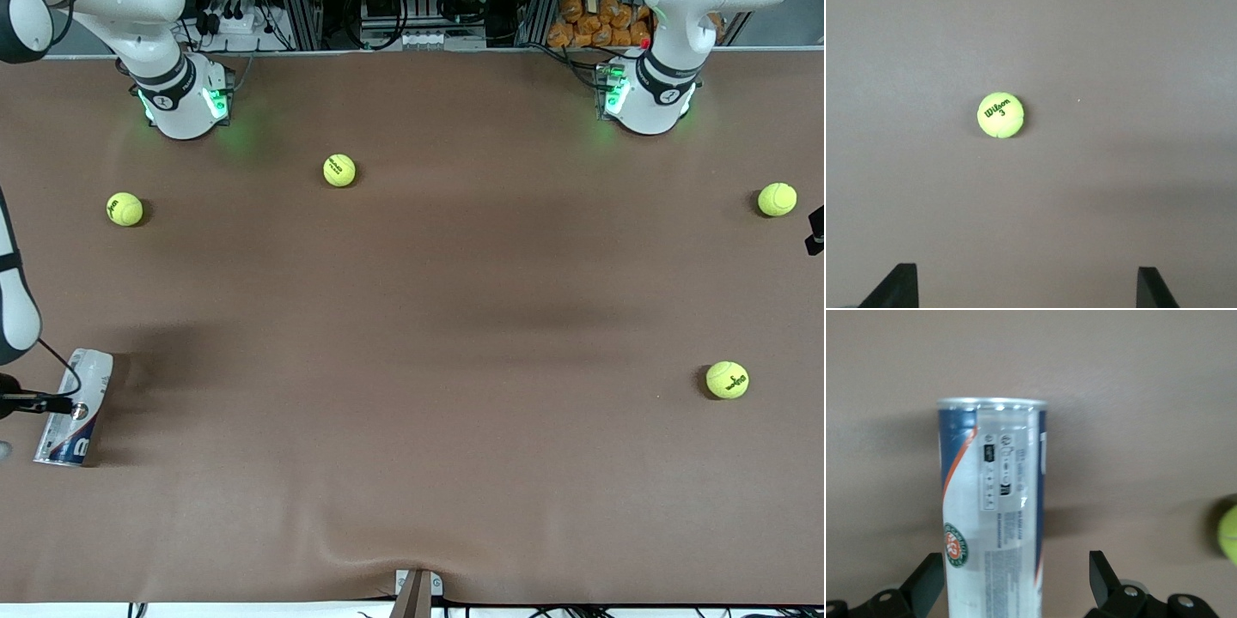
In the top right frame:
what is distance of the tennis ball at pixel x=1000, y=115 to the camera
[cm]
approximately 53.3 cm
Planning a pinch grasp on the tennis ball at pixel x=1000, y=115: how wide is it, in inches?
approximately 2.8 in
